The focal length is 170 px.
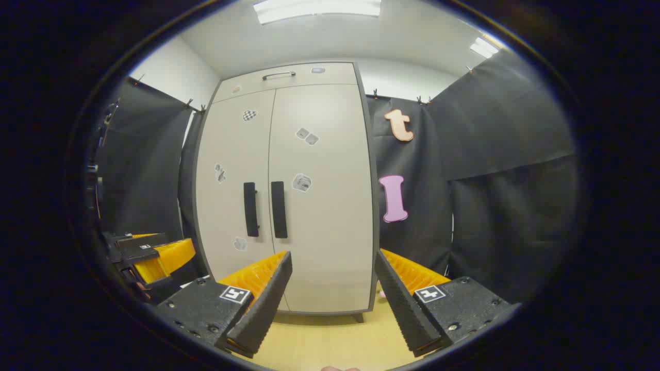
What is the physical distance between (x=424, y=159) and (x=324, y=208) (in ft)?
3.006

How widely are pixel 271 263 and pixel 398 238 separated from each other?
1.003 meters

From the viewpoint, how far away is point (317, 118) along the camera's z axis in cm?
40.0

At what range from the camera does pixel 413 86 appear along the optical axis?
40.28 inches

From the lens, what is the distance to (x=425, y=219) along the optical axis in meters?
0.947

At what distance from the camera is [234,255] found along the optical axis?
0.382 metres

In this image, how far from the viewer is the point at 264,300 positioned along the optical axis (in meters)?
0.069

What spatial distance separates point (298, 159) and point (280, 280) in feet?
1.087

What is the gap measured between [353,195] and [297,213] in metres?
0.143

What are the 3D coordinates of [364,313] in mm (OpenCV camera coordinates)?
(110, 465, 393)

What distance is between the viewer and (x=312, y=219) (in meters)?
0.387

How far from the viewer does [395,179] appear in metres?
0.962

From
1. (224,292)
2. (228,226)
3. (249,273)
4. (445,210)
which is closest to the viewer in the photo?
(224,292)

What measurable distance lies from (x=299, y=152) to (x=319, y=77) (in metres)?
0.308

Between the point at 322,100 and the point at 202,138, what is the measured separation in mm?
395

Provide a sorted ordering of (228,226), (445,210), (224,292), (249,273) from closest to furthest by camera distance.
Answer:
(224,292)
(249,273)
(228,226)
(445,210)

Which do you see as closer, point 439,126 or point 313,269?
point 313,269

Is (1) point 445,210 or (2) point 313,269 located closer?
(2) point 313,269

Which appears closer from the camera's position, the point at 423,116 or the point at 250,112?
the point at 250,112

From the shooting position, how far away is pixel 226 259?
1.248ft

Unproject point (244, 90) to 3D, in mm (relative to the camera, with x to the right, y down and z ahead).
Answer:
(-290, -376, 403)

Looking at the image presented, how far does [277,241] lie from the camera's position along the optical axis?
384 millimetres

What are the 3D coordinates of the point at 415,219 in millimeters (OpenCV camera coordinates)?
(543, 221, 952)
